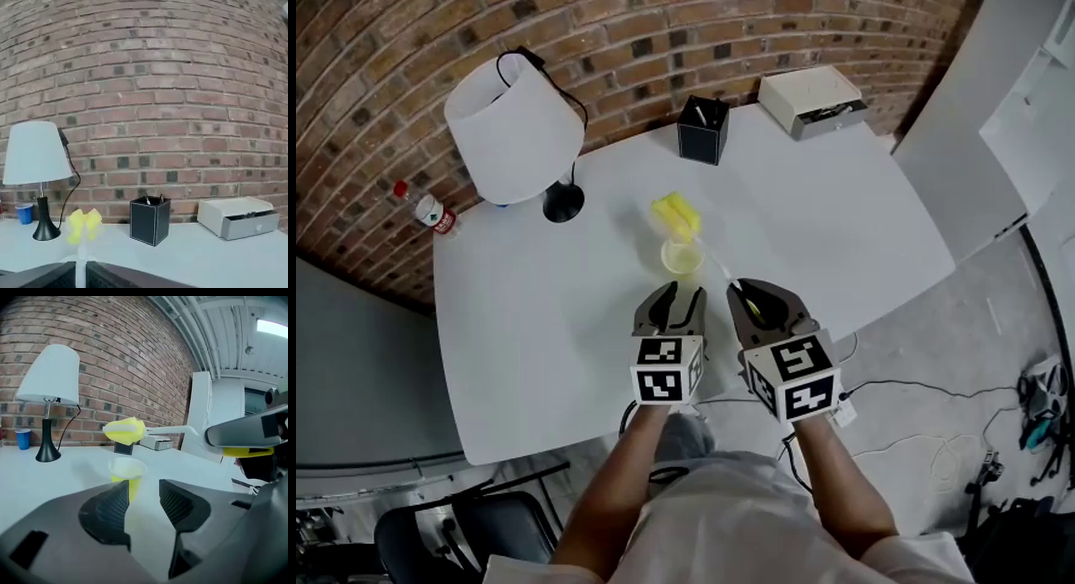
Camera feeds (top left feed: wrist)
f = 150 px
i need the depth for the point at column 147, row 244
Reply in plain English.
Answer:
I'd estimate 385 mm.
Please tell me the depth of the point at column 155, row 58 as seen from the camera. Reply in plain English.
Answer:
The point at column 155, row 58 sits about 637 mm away.
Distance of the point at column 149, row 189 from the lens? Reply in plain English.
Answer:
Somewhere near 575 mm.
